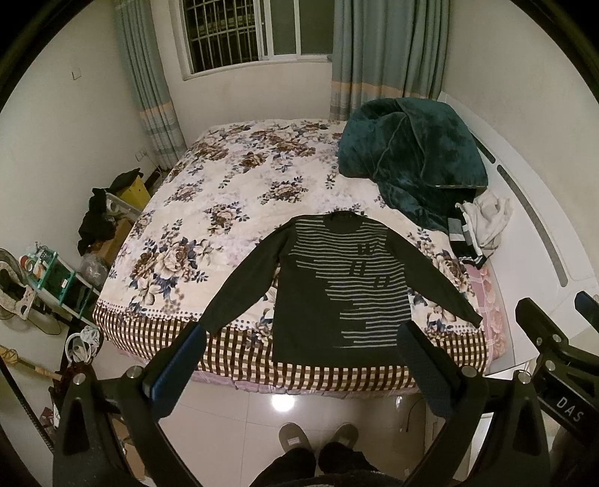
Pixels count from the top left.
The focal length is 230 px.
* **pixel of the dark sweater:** (337, 285)
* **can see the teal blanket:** yes
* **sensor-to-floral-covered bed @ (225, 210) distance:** 0.971 m
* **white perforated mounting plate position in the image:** white perforated mounting plate not found
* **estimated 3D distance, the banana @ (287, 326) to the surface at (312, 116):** not in view
